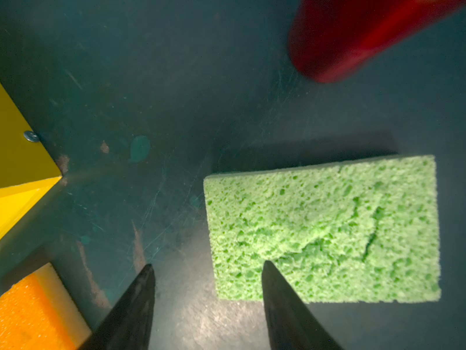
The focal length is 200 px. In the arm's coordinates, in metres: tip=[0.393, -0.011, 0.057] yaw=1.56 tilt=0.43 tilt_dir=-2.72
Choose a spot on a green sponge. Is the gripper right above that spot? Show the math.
Green sponge: at (341, 222)
Where the gripper would land: (210, 243)
Gap right in the picture ~ 0.073 m
Gap up in the picture ~ 0.016 m
Picture right, in the arm's axes = (cos(yaw), sin(yaw)) = (cos(1.56), sin(1.56)) = (0.011, 1.000)
Picture up, in the arm's axes = (-sin(yaw), cos(yaw)) = (-1.000, 0.011)
Move = gap right * picture right + gap up * picture up = 0.073 * (0.011, 1.000) + 0.016 * (-1.000, 0.011) = (-0.015, 0.073) m
Goal = tip + move = (0.393, -0.011) + (-0.015, 0.073) = (0.378, 0.062) m
Distance to move = sqrt((-0.015)**2 + 0.073**2) = 0.075 m
Lined up (within 0.02 m)? 0.075 >= 0.02, so no
